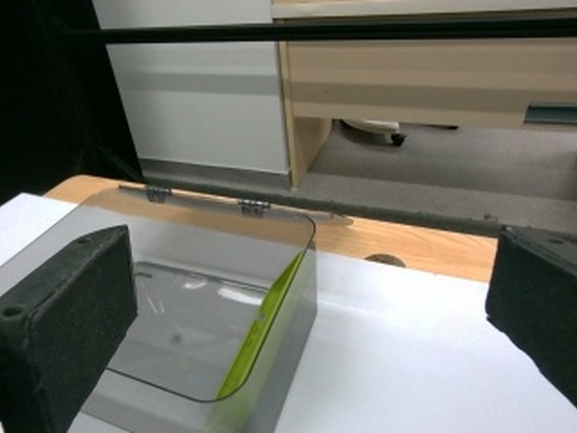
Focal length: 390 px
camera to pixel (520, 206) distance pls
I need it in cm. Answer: 146.0 centimetres
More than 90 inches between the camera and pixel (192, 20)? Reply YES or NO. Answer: NO
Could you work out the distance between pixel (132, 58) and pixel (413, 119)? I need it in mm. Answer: 1083 millimetres
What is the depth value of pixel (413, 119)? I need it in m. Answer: 1.335 metres
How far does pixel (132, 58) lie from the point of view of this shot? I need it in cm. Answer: 149.9 centimetres
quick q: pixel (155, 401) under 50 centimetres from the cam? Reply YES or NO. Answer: YES
